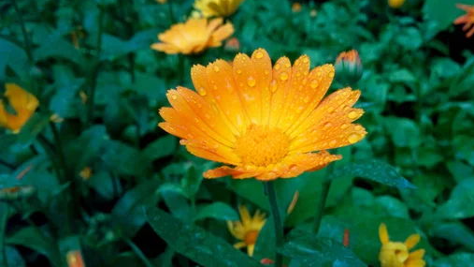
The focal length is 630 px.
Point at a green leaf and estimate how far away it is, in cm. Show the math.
Location: (374, 173)
Opposite edges: (337, 168), (414, 185)
Span in pixels = sqrt((414 - 337)^2 + (185 - 168)^2) = 79 px
Actual span: about 2.5 cm
Depth = focal length * actual span / span in pixels = 630 * 2.5 / 79 = 19.9 cm
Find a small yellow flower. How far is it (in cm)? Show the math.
Location: (193, 36)
Opposite edges: (151, 46), (233, 27)
Span in pixels = sqrt((233 - 151)^2 + (46 - 27)^2) = 84 px
Actual span: about 4.2 cm
Depth = focal length * actual span / span in pixels = 630 * 4.2 / 84 = 31.5 cm
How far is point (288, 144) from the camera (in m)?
0.216
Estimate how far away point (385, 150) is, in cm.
35.5
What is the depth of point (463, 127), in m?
0.351
